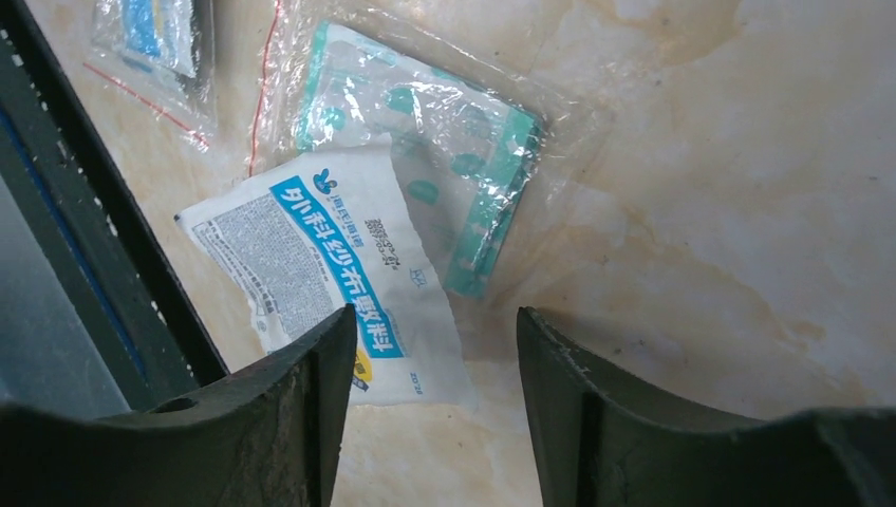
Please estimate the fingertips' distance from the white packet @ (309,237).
Approximately 5.6 cm.
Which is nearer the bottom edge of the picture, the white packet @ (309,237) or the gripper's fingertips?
The gripper's fingertips.
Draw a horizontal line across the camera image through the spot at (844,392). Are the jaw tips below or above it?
Above.
